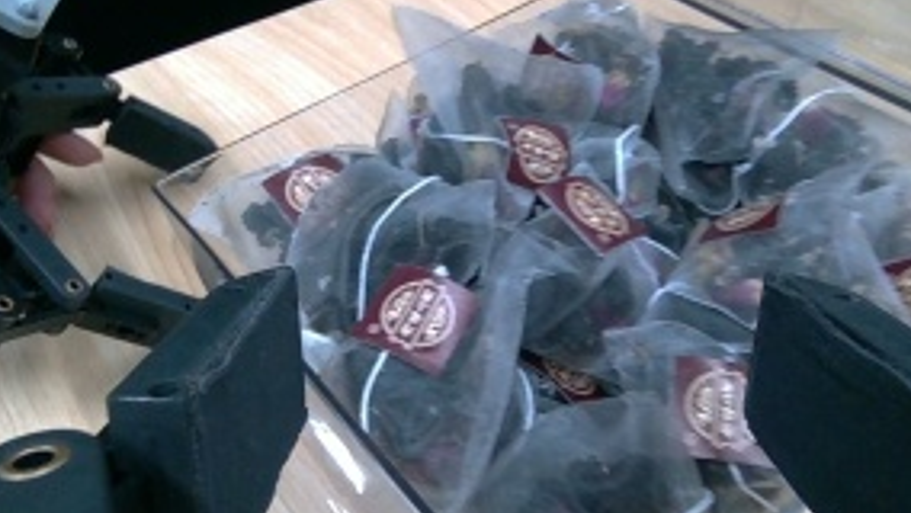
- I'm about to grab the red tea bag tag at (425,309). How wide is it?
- 1.9 centimeters
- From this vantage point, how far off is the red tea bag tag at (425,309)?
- 14.3 centimeters
